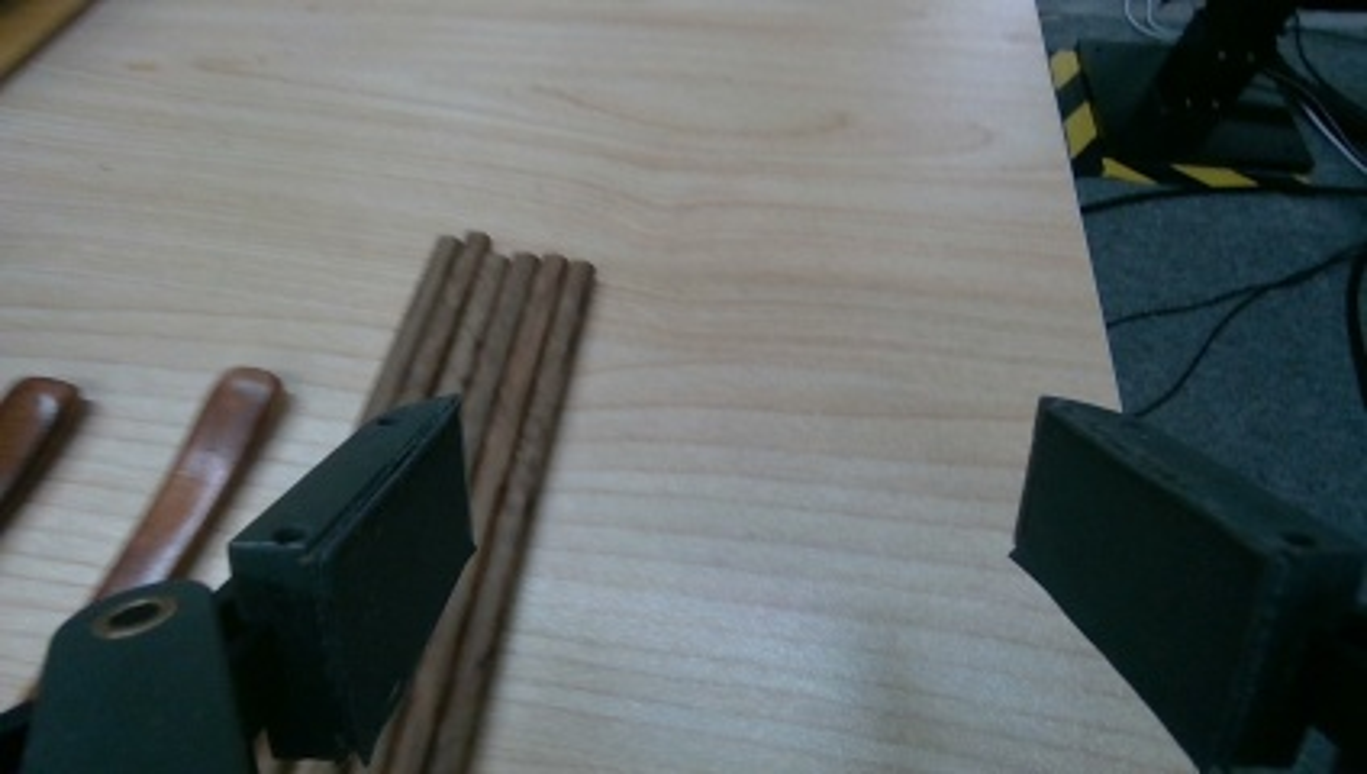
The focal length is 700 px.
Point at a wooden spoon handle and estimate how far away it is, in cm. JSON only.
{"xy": [243, 401], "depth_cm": 15.2}
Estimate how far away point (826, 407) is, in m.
0.158
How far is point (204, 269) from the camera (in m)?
0.183
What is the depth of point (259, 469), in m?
0.151
